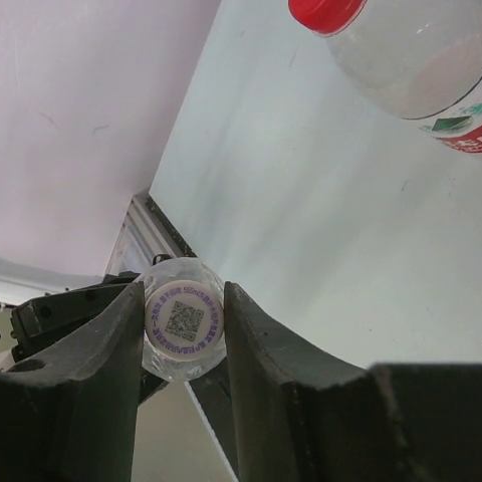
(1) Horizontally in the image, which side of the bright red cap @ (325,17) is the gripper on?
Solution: left
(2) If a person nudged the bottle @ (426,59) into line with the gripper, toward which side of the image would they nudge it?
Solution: left
